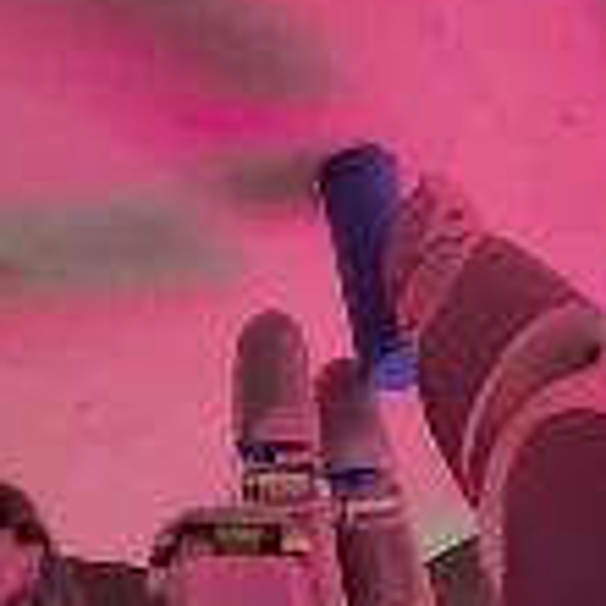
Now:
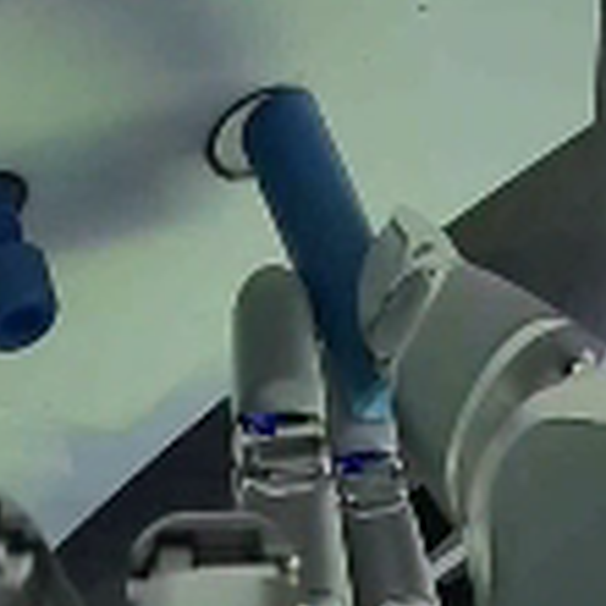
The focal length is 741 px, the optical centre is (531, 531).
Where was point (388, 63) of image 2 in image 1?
out of view
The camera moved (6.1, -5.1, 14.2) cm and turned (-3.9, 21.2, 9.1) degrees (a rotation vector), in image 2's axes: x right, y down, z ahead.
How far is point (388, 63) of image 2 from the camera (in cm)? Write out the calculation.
Same point in image 1: out of view, so can't triangulate
Estimated depth: about 14.5 cm
